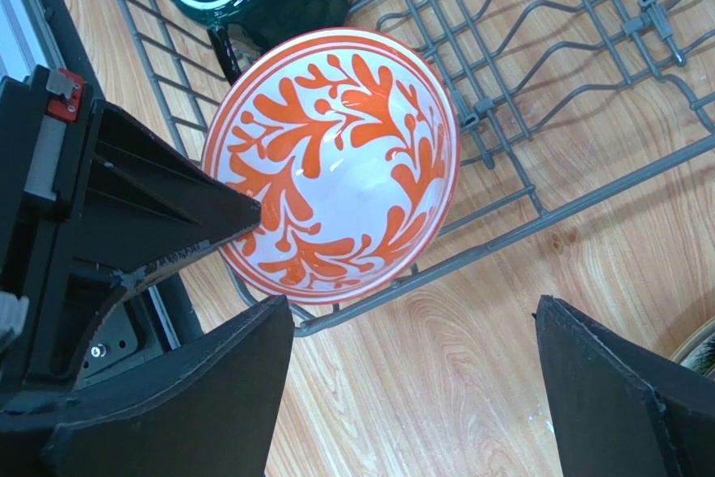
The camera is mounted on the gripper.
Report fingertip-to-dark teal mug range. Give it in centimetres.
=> 23.3
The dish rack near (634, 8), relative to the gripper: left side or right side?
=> right
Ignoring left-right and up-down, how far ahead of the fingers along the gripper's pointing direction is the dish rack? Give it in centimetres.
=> 24.8
